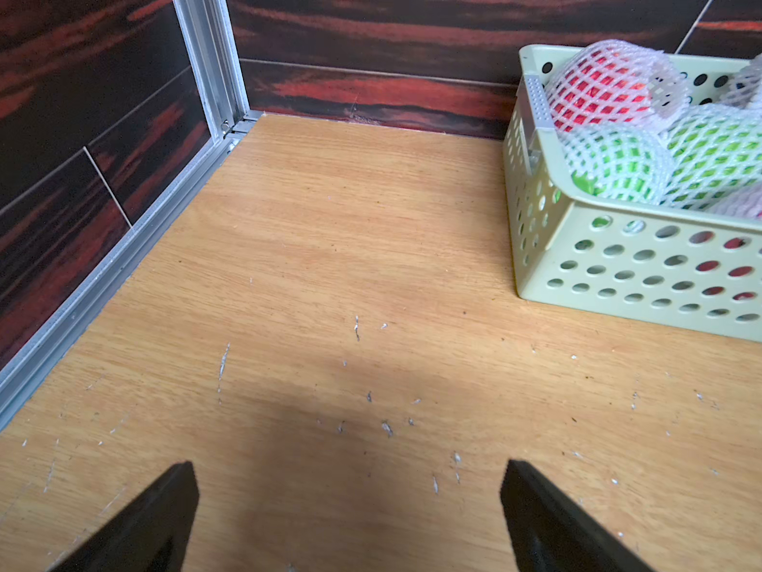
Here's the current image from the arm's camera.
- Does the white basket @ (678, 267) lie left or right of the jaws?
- Hmm, right.
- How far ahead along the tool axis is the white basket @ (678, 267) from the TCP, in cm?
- That'd be 10.1 cm.
